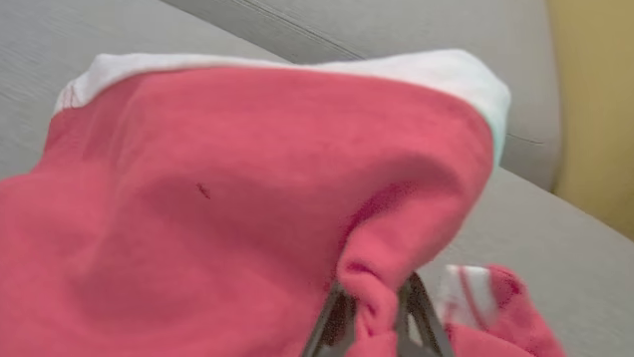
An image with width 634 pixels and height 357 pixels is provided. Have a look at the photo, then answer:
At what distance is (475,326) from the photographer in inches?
7.37

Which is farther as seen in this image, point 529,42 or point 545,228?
point 529,42

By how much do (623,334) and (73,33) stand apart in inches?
14.32

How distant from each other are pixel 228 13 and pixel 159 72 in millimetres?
374

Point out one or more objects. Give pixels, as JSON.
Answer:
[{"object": "red garment", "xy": [181, 245]}]

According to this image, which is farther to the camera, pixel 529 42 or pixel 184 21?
pixel 529 42

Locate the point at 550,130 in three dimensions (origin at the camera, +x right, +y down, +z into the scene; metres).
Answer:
(0.258, -0.054, 0.531)

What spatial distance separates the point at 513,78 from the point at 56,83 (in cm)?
45.7

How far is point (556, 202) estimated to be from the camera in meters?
0.384

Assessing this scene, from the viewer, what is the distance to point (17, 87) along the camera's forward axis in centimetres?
23.9

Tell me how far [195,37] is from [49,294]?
10.14 inches

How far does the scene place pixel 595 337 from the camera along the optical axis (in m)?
0.260

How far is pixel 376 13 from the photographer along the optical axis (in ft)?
1.708

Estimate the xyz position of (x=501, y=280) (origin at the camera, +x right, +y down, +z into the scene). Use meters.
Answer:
(0.076, 0.042, 0.193)

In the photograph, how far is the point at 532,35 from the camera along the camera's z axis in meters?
0.681

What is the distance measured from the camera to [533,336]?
17.9 cm

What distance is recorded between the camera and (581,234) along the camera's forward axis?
1.162ft
